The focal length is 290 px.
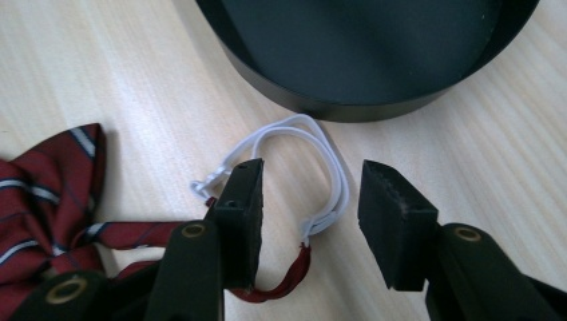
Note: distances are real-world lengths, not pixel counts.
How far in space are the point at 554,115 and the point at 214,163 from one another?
0.572 ft

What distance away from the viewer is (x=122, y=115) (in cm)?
15.3

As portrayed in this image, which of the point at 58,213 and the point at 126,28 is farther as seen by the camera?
the point at 126,28

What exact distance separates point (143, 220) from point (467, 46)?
187 mm

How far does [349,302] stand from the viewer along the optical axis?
138mm

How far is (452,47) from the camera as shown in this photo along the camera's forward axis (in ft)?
0.486

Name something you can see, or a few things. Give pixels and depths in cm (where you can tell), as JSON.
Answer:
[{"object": "tray wall", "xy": [333, 106], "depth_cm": 12.3}, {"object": "bow tie", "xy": [40, 194]}]

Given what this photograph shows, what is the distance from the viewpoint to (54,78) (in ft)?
0.515

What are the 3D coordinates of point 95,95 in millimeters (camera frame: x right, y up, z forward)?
(-100, 35, 155)

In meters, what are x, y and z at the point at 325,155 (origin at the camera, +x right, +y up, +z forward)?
(0.021, 0.002, 0.142)

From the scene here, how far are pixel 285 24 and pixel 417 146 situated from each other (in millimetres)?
93

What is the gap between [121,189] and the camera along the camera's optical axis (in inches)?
5.83

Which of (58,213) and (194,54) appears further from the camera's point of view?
(194,54)

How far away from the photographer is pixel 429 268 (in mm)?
71

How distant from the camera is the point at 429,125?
0.148 m

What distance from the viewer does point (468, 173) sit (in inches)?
5.69

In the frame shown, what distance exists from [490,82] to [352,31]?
0.077m
